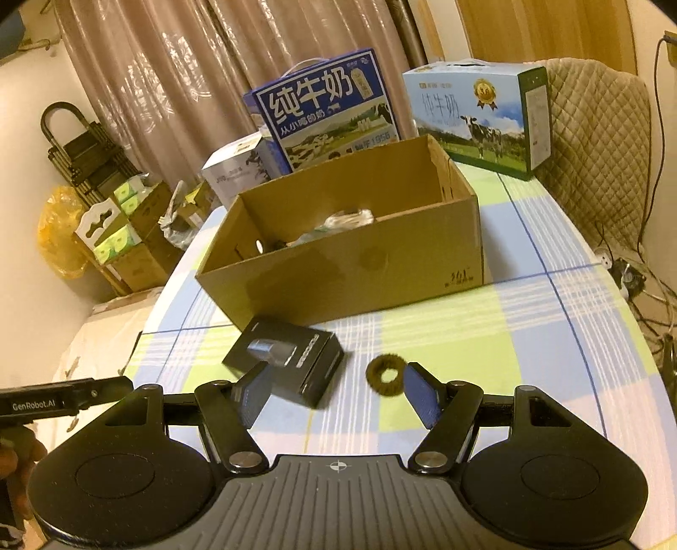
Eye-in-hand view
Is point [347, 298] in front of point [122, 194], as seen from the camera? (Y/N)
Y
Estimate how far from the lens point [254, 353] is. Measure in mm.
358
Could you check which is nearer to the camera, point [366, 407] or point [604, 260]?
point [366, 407]
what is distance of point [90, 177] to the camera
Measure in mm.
1374
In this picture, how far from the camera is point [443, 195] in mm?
489
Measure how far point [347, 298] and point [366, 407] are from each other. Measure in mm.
133
